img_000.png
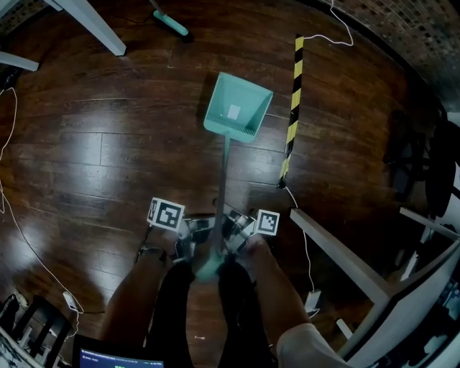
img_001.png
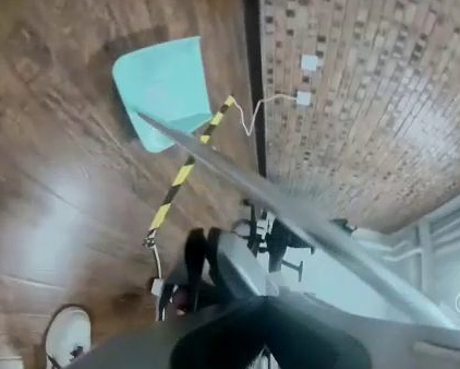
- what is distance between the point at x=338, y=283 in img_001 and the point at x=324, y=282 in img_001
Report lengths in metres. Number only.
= 0.221
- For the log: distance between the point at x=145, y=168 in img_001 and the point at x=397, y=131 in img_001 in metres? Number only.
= 1.545
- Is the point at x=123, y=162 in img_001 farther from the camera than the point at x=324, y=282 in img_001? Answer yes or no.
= no
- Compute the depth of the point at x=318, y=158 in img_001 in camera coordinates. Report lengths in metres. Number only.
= 1.411
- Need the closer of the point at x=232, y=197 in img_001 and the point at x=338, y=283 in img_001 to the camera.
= point at x=232, y=197 in img_001
